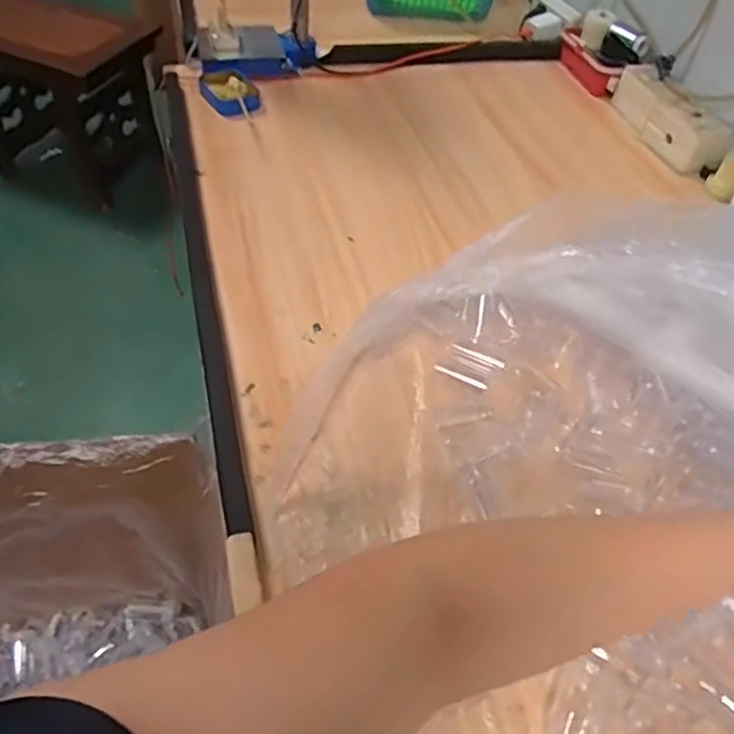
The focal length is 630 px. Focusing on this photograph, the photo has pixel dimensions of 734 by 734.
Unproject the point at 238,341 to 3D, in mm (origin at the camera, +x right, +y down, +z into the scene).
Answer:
(-131, -26, 646)

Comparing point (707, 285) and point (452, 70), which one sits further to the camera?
point (452, 70)

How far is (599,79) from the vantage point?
1.053m

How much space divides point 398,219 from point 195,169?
0.898 feet

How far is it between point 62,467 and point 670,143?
928mm

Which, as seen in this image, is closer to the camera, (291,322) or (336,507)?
(336,507)

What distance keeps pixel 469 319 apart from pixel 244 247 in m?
0.275

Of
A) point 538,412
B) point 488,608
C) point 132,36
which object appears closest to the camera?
point 488,608

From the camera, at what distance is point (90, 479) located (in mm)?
620

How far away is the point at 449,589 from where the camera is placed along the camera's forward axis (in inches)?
11.29

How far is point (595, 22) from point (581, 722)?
1088 millimetres

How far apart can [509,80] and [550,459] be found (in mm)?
705

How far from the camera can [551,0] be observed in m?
1.220

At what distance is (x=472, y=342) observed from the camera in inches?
26.52

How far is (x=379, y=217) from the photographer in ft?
2.677

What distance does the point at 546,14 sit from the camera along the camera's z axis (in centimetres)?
118.7

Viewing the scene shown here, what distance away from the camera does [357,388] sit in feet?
2.067

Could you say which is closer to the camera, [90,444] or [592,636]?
[592,636]

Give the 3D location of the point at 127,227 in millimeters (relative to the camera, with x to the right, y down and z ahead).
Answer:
(-656, -381, 1737)

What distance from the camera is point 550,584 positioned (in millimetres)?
313

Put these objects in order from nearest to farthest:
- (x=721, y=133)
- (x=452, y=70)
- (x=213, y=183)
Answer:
(x=213, y=183) → (x=721, y=133) → (x=452, y=70)

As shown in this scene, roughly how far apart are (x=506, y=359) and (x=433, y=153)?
0.407 meters

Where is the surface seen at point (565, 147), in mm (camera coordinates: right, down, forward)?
(300, -331, 956)
